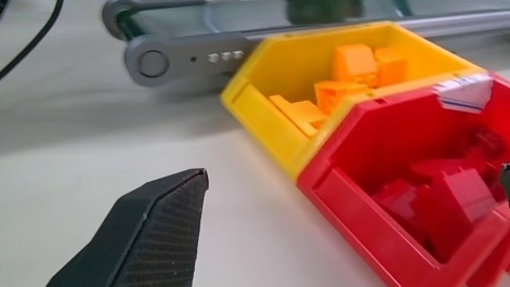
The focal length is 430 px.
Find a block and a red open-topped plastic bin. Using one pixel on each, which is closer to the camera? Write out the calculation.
Block: at (354, 60), depth ≈ 37.3 cm
Red open-topped plastic bin: at (433, 272), depth ≈ 20.9 cm
Depths: 20.9 < 37.3
Answer: red open-topped plastic bin
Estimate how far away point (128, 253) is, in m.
0.065
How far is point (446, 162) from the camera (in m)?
0.299
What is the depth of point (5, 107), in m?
0.348
